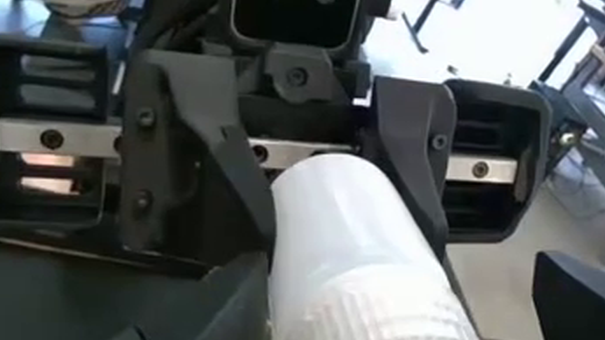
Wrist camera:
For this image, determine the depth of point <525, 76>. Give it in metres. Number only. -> 4.508
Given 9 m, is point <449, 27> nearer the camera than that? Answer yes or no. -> yes
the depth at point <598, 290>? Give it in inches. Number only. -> 3.2
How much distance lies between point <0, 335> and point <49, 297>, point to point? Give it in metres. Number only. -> 0.065
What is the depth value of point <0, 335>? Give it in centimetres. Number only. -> 59.0
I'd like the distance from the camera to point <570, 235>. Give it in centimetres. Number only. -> 318.8
